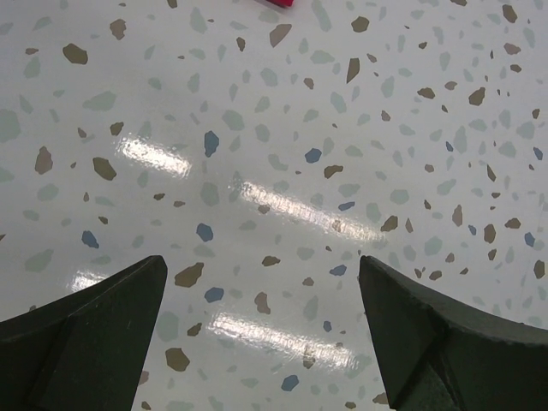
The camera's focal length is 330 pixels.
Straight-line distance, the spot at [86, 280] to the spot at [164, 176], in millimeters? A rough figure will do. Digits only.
98
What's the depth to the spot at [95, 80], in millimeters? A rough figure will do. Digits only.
260
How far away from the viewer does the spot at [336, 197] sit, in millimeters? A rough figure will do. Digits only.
297
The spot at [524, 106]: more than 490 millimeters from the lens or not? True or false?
false
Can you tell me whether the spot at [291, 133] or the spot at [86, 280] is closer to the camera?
spot at [86, 280]
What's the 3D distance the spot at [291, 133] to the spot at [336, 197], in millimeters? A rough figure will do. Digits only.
69
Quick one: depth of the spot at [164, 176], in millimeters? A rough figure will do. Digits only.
267
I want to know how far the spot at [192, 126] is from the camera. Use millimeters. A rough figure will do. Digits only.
274
